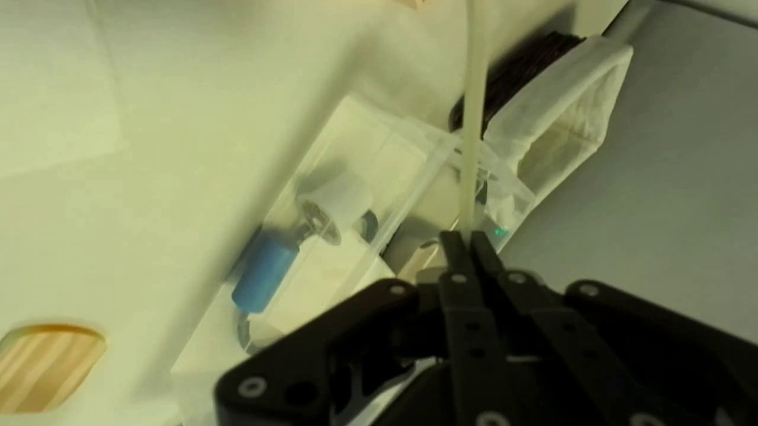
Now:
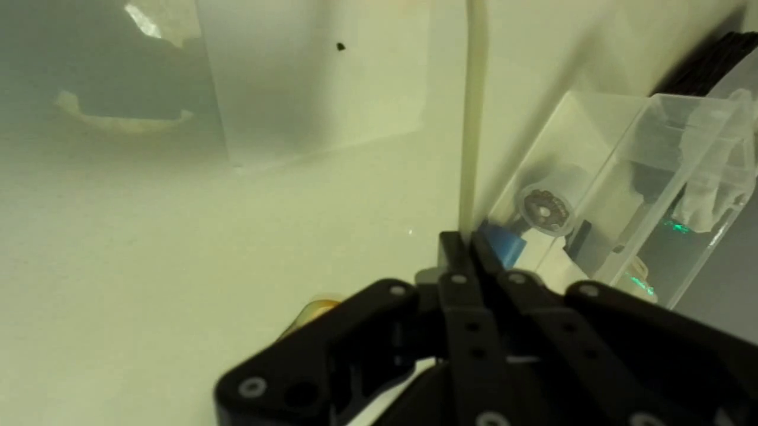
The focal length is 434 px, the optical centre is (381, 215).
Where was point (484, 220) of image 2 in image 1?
[259, 226]
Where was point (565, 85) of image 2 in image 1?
[341, 90]
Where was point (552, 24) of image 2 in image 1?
[302, 30]
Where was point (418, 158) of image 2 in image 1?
[135, 176]
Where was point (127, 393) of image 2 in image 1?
out of view
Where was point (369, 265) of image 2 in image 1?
[96, 285]
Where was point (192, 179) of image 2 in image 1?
out of view
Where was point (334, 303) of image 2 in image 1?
[50, 327]
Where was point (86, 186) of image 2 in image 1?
out of view
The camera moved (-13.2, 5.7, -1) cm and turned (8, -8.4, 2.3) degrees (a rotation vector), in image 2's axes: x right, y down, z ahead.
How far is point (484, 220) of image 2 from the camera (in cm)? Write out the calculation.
Match in image 1: (259, 226)
Lens distortion: small
Without the rotation = (259, 226) rotated by (-8, 8.4, -2.3) degrees = (326, 290)
Shift in x = 326 - 484 = -158 px
Pixels from centre = 326 - 381 = -55 px
Depth = (focal length * move right - pixels from centre * move ahead) / shift = (434 * (-13.2) - (-55) * (-1)) / (-158) = (-5728.8 - 55) / (-158) = -5783.8 / (-158) = 36.6 cm
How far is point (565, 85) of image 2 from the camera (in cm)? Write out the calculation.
Match in image 1: (341, 90)
Lens distortion: small
Without the rotation = (341, 90) rotated by (-8, 8.4, -2.3) degrees = (401, 154)
Shift in x = 401 - 565 = -164 px
Pixels from centre = 401 - 381 = 20 px
Depth = (focal length * move right - pixels from centre * move ahead) / shift = (434 * (-13.2) - 20 * (-1)) / (-164) = (-5728.8 - (-20)) / (-164) = -5708.8 / (-164) = 34.8 cm
